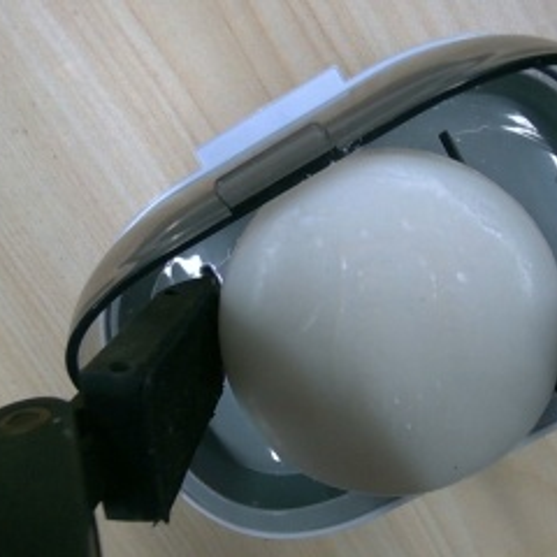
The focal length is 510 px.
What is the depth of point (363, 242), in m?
0.075
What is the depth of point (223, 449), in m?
0.114
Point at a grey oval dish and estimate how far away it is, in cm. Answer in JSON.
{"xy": [481, 117], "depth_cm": 10.8}
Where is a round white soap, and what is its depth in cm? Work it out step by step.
Pixel: (391, 312)
Edges: (248, 411), (541, 236)
Size in the image = √((541 − 248)² + (411 − 236)²) = 341 px
Real size ≈ 5.5 cm
Depth = focal length × real size ÷ size in the image = 510 × 5.5 ÷ 341 = 8.2 cm
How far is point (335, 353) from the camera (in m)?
0.076
